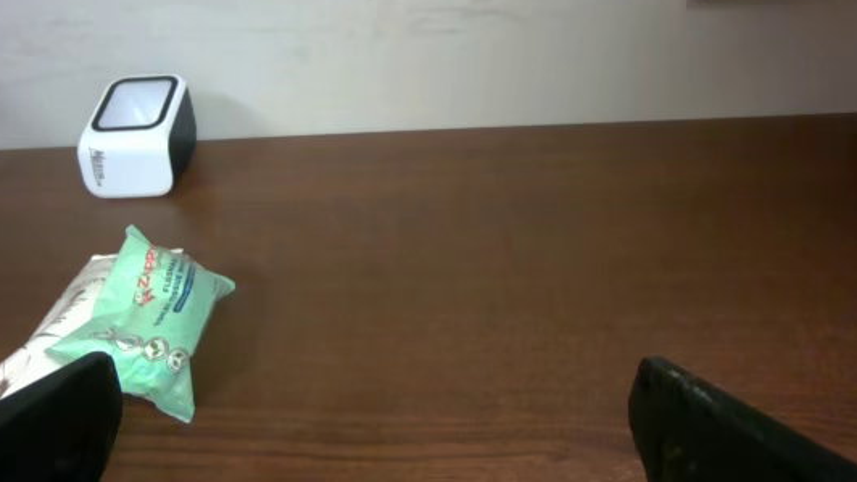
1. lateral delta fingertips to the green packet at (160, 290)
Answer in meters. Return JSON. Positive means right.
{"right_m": -0.131}
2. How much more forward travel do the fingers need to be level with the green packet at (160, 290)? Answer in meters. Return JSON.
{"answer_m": 0.191}
